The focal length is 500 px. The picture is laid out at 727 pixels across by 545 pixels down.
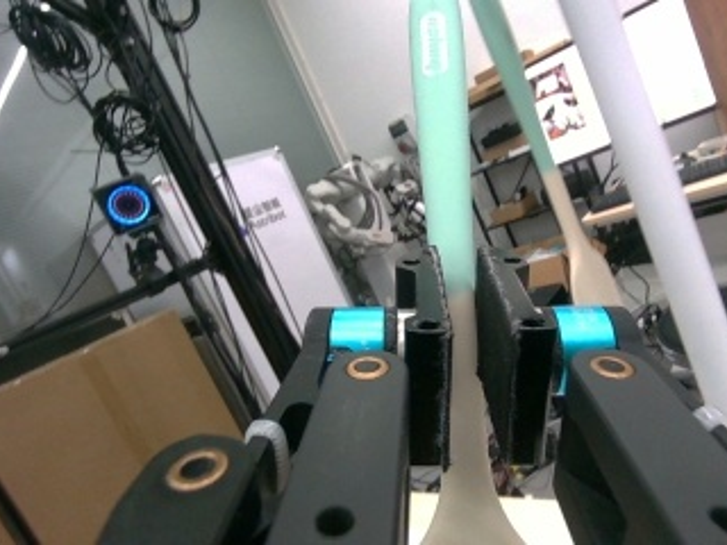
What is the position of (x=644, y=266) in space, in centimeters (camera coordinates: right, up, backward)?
(152.1, 3.2, -254.2)

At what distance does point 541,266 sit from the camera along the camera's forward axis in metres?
2.459

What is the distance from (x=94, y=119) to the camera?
1.337 m

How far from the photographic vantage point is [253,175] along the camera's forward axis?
2412 millimetres

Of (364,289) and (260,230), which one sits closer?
(260,230)

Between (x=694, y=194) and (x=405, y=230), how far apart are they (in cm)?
201.0

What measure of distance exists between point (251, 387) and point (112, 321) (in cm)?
106.0

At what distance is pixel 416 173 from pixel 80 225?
1.982 m

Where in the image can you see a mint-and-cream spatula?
[439,171]

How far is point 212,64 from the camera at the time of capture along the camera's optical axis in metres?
3.292

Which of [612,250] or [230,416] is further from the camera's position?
[612,250]

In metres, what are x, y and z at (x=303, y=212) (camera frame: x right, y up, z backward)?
(-0.304, 0.314, -2.604)

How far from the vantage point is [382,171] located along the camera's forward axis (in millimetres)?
3258

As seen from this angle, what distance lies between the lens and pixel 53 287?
2475 millimetres

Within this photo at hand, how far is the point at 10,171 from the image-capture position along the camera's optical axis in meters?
2.468

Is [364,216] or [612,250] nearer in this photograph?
[612,250]

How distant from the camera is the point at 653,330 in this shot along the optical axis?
6.036 ft

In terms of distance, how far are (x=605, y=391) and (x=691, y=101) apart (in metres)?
1.655
